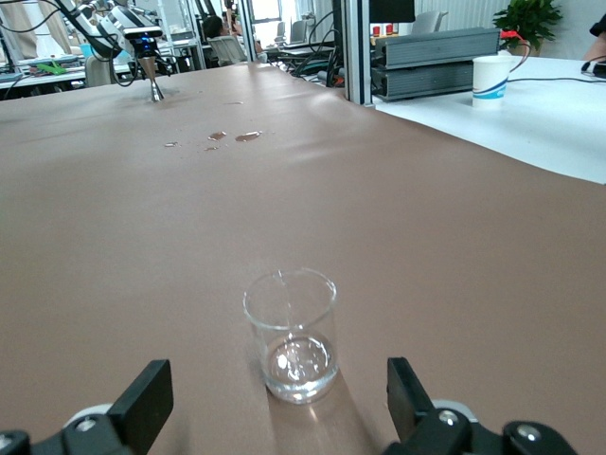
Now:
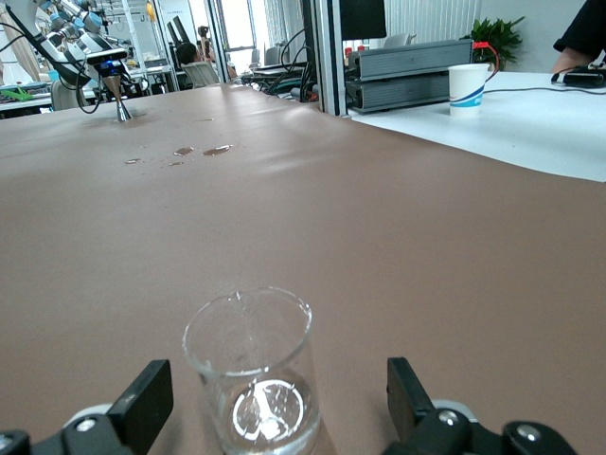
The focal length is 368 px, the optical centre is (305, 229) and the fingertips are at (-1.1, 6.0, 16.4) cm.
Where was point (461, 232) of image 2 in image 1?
[468, 227]
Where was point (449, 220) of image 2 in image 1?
[458, 215]
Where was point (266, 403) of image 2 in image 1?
[296, 355]
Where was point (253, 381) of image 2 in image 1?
[288, 339]
